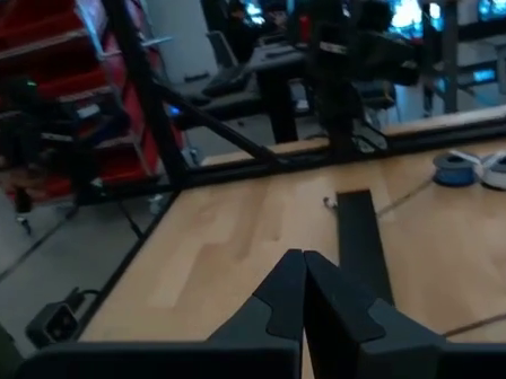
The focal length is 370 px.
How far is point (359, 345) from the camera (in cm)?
5.8
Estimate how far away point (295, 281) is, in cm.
8.1
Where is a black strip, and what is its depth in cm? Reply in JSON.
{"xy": [361, 255], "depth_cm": 39.8}
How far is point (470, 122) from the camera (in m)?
0.745
